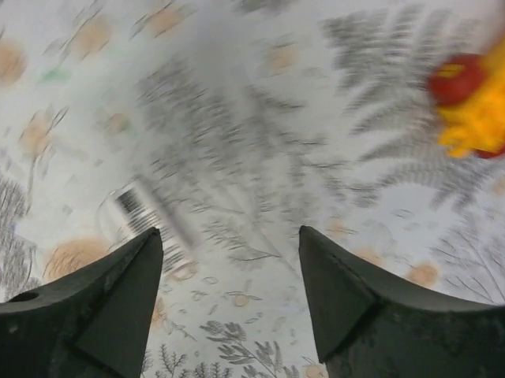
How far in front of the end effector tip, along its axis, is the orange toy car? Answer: ~74 mm.
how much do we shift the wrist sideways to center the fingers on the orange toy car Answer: 135 mm to the right.
